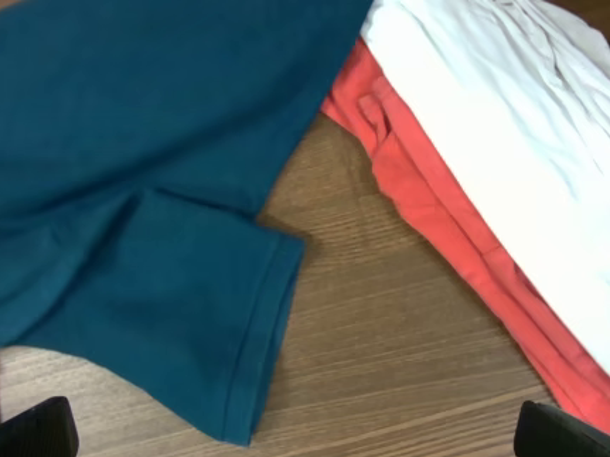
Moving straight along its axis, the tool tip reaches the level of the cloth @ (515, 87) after 10.3 inches.
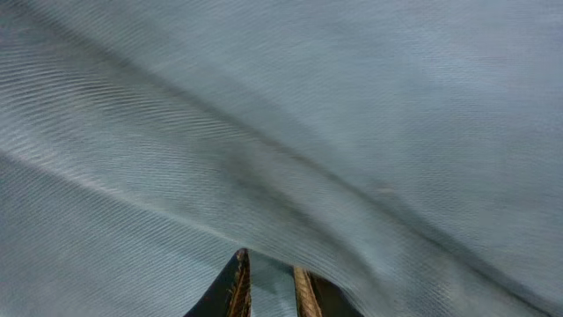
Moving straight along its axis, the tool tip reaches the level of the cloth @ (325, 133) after 0.5 inches.
